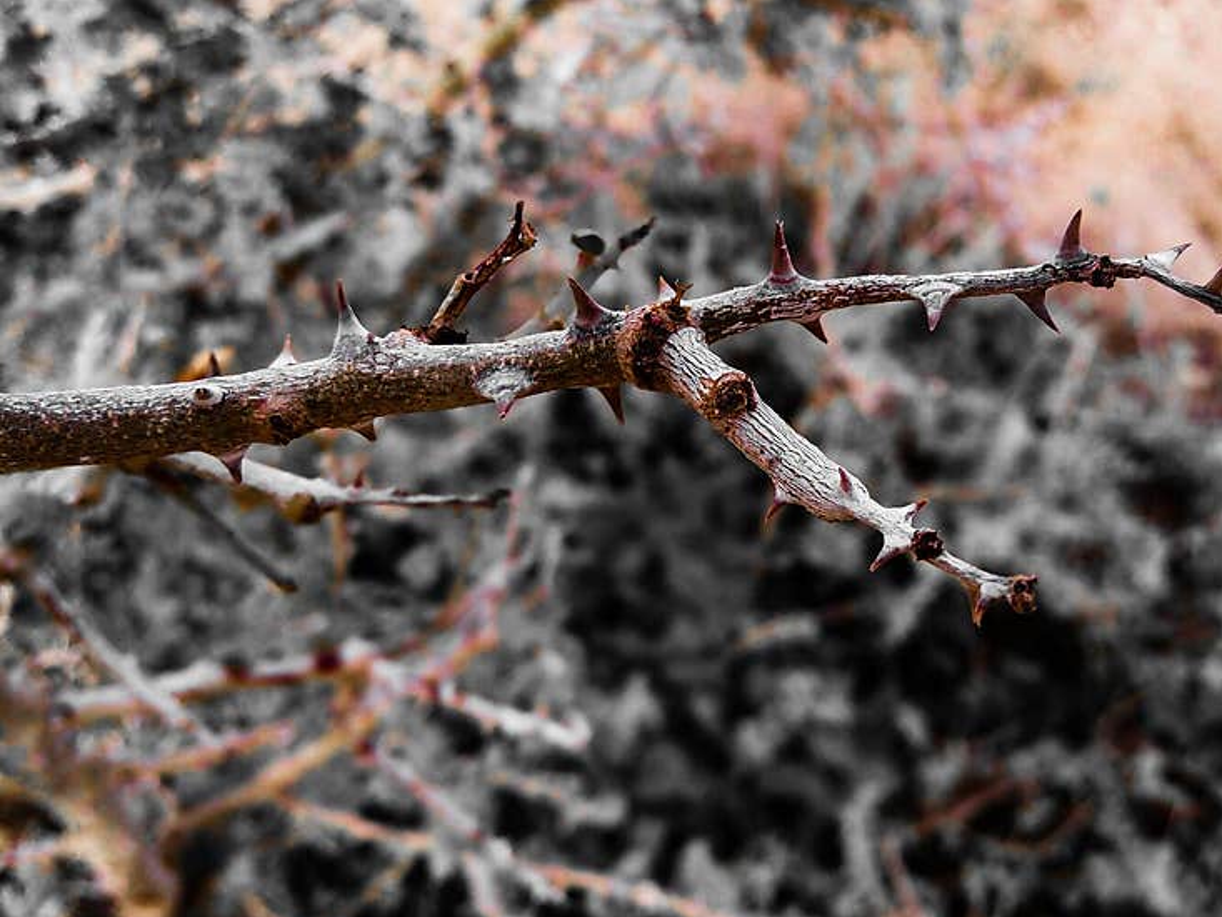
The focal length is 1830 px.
The depth at the brown branch seen at (817, 471) is 223 mm.
Of the smaller twig seen at (315, 489) and pixel (242, 394), nearest the camera position is pixel (242, 394).
The depth of pixel (219, 415) is 242 mm.
From the lens, pixel (80, 445) is about 246 mm away.
